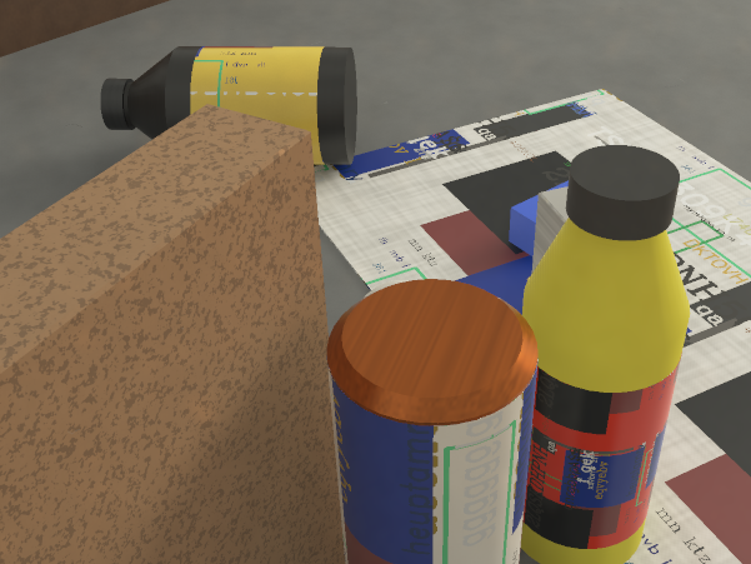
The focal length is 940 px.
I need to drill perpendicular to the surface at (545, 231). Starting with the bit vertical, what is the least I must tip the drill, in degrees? 90
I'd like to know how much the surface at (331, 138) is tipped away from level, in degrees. 85
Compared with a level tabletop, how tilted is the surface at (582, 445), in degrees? 90
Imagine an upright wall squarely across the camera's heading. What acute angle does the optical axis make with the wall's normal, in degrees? 38
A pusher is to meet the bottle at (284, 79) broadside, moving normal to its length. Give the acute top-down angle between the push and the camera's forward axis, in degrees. 5
